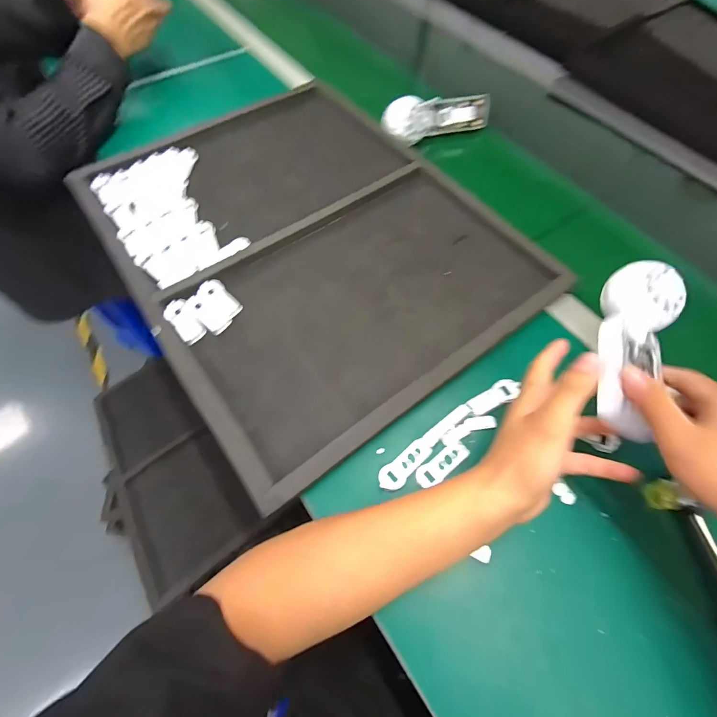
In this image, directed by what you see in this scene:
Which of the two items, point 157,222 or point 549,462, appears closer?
point 549,462

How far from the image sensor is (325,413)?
0.353m

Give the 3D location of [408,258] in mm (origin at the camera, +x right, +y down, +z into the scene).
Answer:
(65, -127, 448)

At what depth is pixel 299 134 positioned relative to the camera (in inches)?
21.31

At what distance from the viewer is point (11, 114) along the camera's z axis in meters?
0.463

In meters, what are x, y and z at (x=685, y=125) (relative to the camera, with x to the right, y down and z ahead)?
(0.584, -0.415, 0.606)

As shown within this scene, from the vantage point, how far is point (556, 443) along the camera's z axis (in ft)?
0.778

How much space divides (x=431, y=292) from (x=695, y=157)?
59.5cm

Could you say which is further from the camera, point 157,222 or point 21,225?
point 21,225

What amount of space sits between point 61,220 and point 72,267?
13.7cm

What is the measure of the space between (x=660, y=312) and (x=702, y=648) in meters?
0.273

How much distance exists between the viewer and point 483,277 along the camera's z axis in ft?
1.409

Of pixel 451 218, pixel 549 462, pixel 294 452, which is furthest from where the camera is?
pixel 451 218

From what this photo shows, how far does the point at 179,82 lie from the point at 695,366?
3.507 ft

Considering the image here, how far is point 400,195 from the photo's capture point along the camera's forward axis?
489mm

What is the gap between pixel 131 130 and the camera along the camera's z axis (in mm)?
641

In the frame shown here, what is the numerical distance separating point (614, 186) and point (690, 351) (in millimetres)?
365

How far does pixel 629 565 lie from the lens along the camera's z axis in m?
0.303

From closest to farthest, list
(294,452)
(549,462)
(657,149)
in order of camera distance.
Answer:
(549,462) < (294,452) < (657,149)

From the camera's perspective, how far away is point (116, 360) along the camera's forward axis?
43.12 inches

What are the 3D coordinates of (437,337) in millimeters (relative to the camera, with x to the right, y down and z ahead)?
(92, -24, 406)

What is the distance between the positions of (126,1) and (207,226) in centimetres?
39.4

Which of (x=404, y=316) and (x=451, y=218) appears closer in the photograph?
(x=404, y=316)
